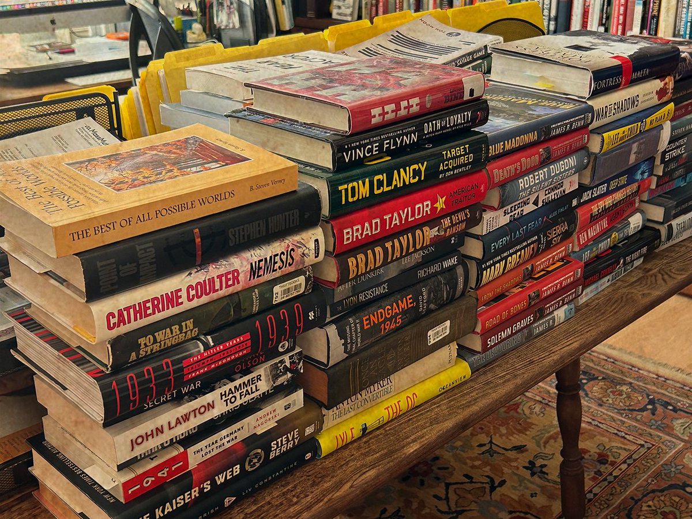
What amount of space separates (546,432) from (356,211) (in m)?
1.26

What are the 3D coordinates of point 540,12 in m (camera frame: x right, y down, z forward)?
(0.41, -0.52, 1.58)

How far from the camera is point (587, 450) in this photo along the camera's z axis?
174cm

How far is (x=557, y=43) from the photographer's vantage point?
1.16 metres

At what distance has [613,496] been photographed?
1593 mm

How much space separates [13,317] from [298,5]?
2.61 meters

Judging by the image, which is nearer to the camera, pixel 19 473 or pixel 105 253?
pixel 105 253

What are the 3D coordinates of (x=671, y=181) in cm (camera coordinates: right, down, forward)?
(54, -13, 124)

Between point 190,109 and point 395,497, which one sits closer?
point 190,109

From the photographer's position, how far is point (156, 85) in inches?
39.1

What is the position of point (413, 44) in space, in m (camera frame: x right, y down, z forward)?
(0.11, -0.35, 1.22)

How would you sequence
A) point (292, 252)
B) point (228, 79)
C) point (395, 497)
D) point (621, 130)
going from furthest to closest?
point (395, 497)
point (621, 130)
point (228, 79)
point (292, 252)

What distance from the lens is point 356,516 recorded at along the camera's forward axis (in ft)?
5.17

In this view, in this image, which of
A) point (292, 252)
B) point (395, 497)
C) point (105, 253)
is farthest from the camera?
point (395, 497)

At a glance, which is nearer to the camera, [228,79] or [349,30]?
[228,79]

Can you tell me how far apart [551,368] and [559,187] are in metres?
0.24

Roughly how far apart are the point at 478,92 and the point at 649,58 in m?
0.41

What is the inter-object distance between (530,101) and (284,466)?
58 centimetres

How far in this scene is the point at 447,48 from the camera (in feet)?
3.91

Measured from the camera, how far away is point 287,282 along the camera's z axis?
0.69 m

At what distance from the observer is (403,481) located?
168 cm

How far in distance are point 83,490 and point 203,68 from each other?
20.4 inches

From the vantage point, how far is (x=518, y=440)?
1.79 metres
